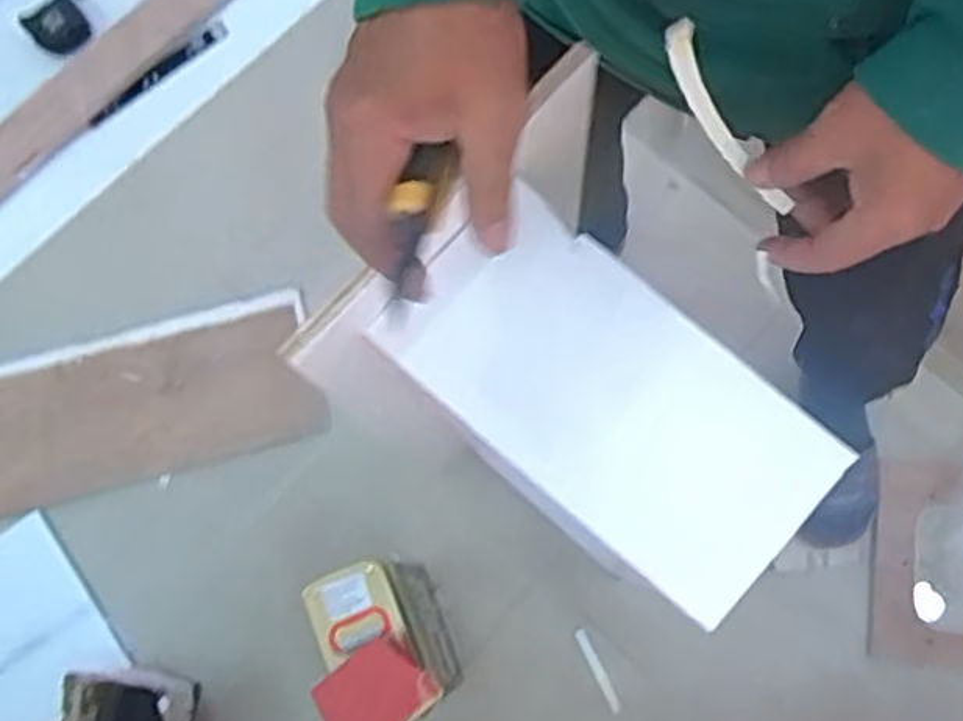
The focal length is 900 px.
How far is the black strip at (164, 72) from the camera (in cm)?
130.4
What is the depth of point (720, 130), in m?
0.442
